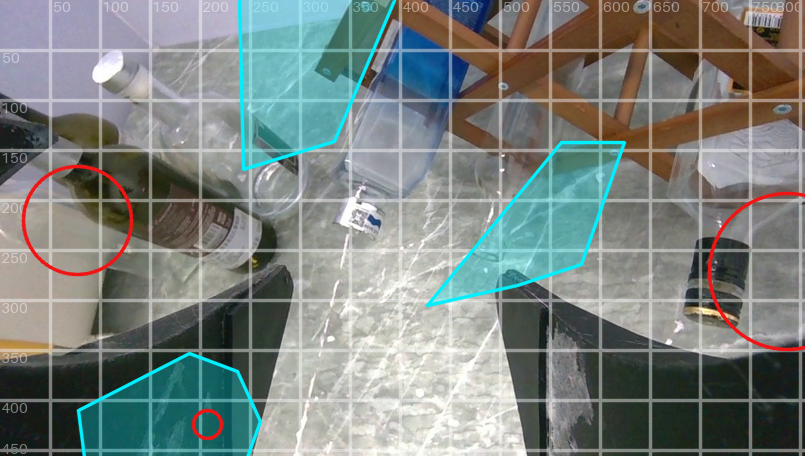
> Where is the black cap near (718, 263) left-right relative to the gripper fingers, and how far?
My estimate is 0.198 m to the right.
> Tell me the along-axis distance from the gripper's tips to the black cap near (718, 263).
0.065 m forward.
